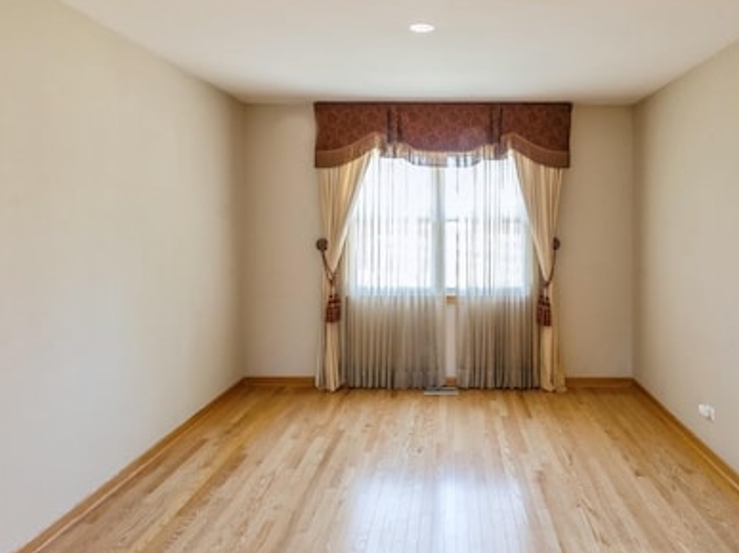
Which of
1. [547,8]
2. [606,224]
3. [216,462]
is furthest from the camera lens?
[606,224]

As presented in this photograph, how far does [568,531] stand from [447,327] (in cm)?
266

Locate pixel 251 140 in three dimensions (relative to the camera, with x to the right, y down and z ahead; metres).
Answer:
(-1.03, -1.24, 5.58)

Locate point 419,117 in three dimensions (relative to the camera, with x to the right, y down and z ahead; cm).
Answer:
(45, -140, 524)

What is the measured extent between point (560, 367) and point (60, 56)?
4.26 meters

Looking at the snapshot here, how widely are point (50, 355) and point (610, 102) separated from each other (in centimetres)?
442

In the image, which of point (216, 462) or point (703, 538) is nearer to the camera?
point (703, 538)

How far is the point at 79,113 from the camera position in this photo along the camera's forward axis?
3.29m

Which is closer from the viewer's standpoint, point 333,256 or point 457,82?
point 457,82

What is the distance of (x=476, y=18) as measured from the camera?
115 inches

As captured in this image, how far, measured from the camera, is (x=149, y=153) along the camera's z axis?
13.1 feet

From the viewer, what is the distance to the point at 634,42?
3224 mm

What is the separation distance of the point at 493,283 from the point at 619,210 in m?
1.31

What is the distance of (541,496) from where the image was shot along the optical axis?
332 centimetres

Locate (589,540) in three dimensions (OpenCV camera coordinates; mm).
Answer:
(1039, 1238, 2848)

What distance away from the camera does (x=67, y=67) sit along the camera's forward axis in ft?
10.4

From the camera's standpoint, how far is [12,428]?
2903mm

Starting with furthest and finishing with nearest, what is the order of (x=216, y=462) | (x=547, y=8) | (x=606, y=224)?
(x=606, y=224) > (x=216, y=462) > (x=547, y=8)

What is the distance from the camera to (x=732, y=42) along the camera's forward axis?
10.3 feet

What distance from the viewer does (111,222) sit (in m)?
3.62

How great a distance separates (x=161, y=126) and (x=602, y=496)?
3.50 m

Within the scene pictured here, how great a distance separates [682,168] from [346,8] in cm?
263

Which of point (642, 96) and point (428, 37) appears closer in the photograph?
point (428, 37)
